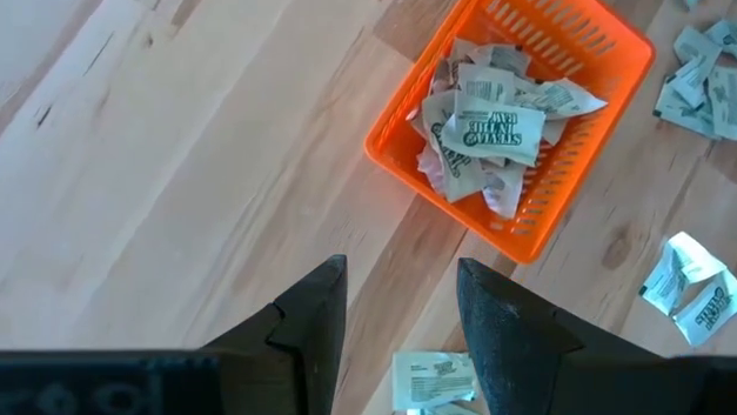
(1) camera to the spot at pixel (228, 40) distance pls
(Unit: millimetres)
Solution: 238 mm
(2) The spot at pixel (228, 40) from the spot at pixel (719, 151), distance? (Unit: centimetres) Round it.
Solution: 38 cm
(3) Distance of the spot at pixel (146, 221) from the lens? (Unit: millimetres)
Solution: 228 mm
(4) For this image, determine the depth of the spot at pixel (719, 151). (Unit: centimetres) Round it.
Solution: 30 cm
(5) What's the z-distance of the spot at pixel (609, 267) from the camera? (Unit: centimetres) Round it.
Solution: 28 cm
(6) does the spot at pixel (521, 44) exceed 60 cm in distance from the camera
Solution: No
